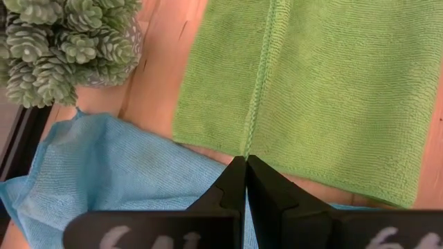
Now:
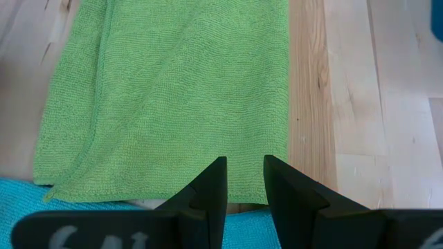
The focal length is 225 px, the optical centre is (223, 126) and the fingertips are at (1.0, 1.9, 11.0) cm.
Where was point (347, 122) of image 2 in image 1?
out of view
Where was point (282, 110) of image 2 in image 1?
[426, 105]
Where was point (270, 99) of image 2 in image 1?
[412, 90]
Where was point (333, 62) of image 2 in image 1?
out of view
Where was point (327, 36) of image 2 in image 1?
out of view
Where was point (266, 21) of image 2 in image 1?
out of view
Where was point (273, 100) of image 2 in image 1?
[415, 92]
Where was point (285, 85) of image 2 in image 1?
[436, 76]
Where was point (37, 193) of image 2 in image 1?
[175, 149]
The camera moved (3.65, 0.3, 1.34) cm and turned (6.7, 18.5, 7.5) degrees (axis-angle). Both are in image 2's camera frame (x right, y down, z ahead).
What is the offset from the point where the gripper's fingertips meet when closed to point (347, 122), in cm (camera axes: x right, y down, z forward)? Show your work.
Same point in image 1: out of view, so can't triangulate
Depth by eye ≈ 18.9 cm
Right of the camera = (x - centre x) * depth / focal length = (347 - 223) * 18.9 / 225 = 10.4 cm
Down from the camera = (y - centre y) * depth / focal length = (122 - 126) * 18.9 / 225 = -0.3 cm
Offset = (right, down, depth) - fingertips = (10.4, -0.3, 18.9) - (1.0, 1.9, 11.0) = (9.4, -2.2, 7.9) cm
Is that point where the fingertips would close? no
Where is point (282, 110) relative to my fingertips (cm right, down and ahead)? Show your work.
Same point in image 1: (426, 105)
Lens distortion: small
With the camera's turn undone = (426, 105) rotated by (-6.7, -18.5, -7.5) degrees = (318, 116)
Shift in x = 318 - 282 = 36 px
Pixels from centre = 318 - 223 = 95 px
Depth = (focal length * move right - pixels from centre * move ahead) / shift = (225 * 3.65 - 95 * 1.34) / 36 = (821.25 - 127.3) / 36 = 693.95 / 36 = 19.3 cm
Right of the camera = (x - centre x) * depth / focal length = (282 - 223) * 19.3 / 225 = 5.1 cm
Down from the camera = (y - centre y) * depth / focal length = (110 - 126) * 19.3 / 225 = -1.4 cm
Offset = (right, down, depth) - fingertips = (5.1, -1.4, 19.3) - (1.0, 1.9, 11.0) = (4.1, -3.3, 8.3) cm
Is that point where the fingertips would close? no
